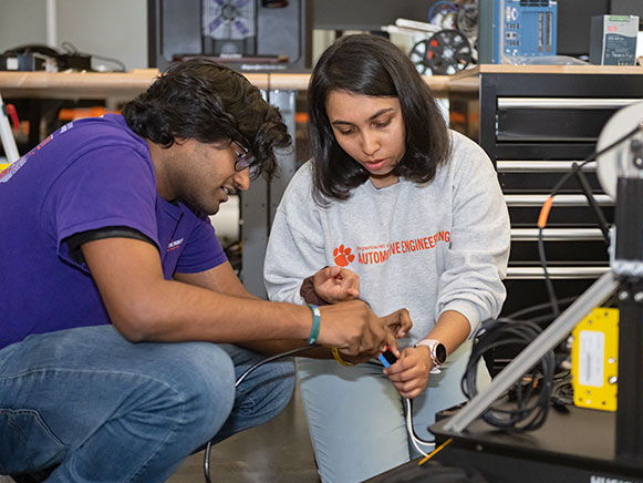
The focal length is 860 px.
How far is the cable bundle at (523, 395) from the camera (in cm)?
113.2
